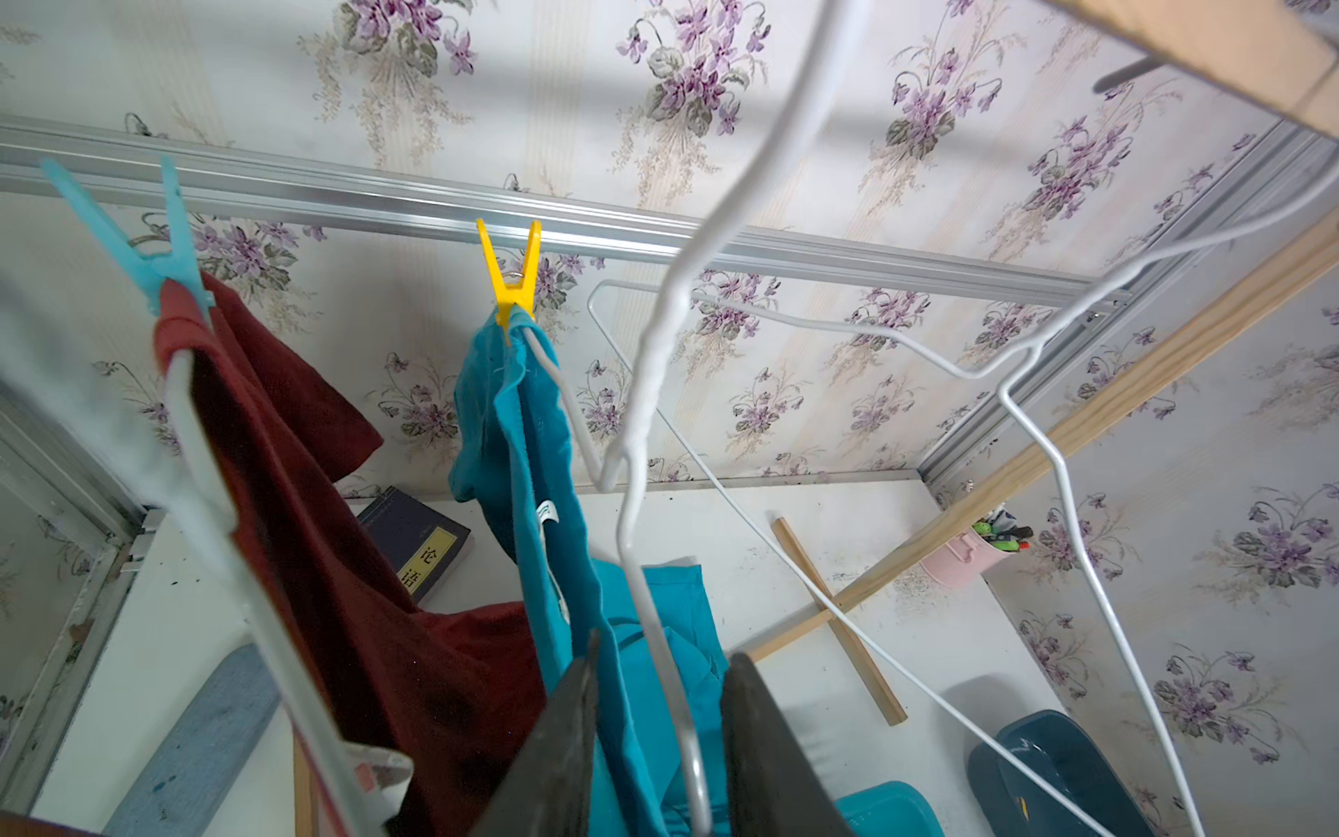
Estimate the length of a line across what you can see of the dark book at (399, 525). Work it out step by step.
Real size ≈ 12.9 cm
Edges: (371, 500), (447, 570)
Size in pixels = √((447 - 371)² + (570 - 500)²) = 103 px
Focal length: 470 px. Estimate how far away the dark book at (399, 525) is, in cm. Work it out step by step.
Depth = focal length · real size / size in pixels = 470 · 12.9 / 103 = 58.9 cm
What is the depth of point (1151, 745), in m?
0.633
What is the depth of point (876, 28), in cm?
37.7
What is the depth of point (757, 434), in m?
0.731
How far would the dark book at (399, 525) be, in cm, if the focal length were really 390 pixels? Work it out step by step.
Depth = focal length · real size / size in pixels = 390 · 12.9 / 103 = 48.8 cm
